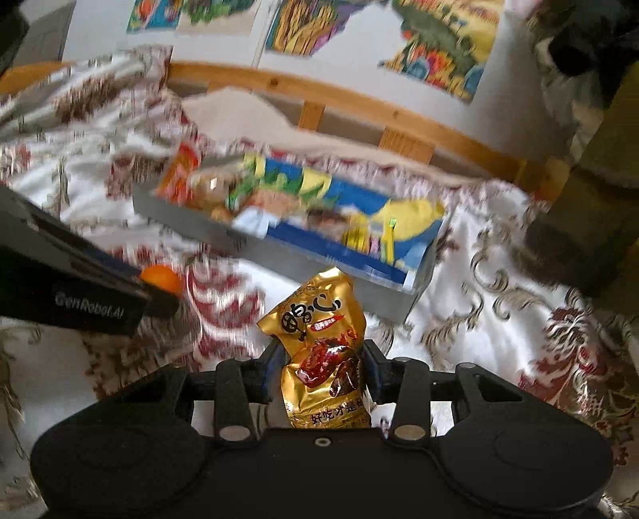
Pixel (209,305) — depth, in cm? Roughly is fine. Estimated at 21 cm.
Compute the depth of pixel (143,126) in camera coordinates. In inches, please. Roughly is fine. Roughly 16 in.
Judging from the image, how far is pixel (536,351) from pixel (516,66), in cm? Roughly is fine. Roughly 64 cm in a straight line.
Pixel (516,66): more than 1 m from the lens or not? No.
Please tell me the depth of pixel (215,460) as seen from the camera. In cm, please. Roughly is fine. About 5 cm from the camera.
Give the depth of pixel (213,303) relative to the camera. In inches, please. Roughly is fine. Somewhere near 8 in.
